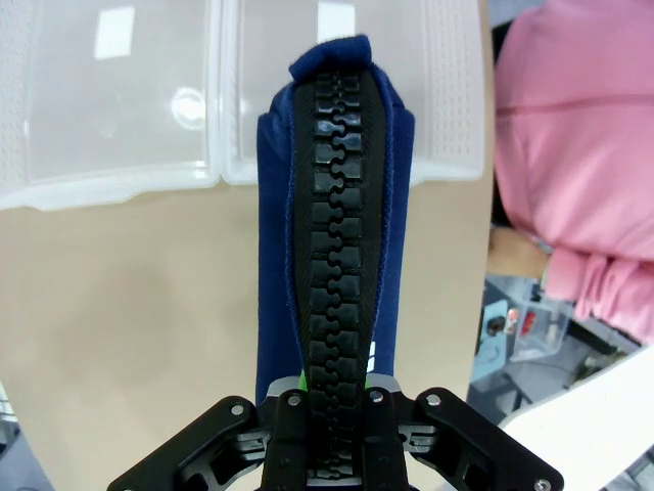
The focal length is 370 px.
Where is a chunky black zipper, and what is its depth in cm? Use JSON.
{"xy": [339, 135], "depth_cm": 8.6}
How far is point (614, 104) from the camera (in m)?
0.28
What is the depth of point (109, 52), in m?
0.26
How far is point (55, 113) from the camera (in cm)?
26.1
